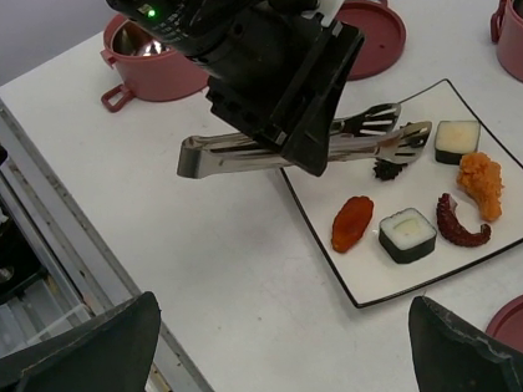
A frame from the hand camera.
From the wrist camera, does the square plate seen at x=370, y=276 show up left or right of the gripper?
Right.
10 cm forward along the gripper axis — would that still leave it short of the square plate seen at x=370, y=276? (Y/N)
Y.
